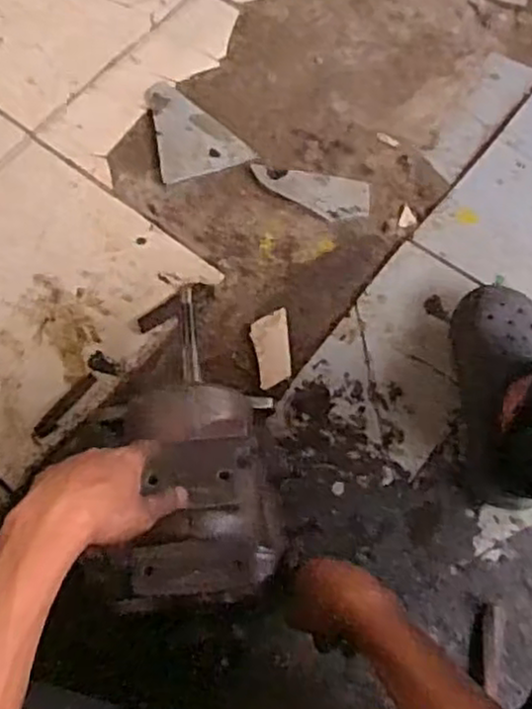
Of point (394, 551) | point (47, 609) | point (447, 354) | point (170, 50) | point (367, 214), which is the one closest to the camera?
point (47, 609)

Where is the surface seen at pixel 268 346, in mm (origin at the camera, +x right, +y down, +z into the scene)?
(2, -9, 931)

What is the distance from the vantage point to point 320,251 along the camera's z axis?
0.983 m

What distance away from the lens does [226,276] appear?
99.9 cm

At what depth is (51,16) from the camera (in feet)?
3.886

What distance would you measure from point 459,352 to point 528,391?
18.4 centimetres

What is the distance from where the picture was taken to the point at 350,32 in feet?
3.925

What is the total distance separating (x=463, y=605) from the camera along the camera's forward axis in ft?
2.643

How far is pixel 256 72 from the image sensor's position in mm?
1150

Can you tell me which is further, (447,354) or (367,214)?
(367,214)

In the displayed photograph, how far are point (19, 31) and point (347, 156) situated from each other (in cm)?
57.9

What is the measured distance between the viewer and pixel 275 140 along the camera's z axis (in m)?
1.084

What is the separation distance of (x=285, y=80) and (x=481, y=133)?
0.312 meters

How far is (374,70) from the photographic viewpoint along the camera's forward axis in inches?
45.83

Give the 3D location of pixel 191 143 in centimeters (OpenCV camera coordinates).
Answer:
(-11.2, -31.1, 107.3)

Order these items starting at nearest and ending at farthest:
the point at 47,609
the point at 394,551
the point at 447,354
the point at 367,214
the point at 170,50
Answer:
the point at 47,609
the point at 394,551
the point at 447,354
the point at 367,214
the point at 170,50

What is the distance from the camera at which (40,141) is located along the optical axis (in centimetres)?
108.6

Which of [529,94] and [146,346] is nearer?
[146,346]

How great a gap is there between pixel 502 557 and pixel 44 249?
2.361ft

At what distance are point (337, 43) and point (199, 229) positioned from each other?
0.420 metres

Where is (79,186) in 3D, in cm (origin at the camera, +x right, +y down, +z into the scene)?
(-27.3, -24.5, 104.6)

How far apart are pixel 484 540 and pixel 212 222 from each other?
55.3 cm

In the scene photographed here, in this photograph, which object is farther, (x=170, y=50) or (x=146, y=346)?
(x=170, y=50)
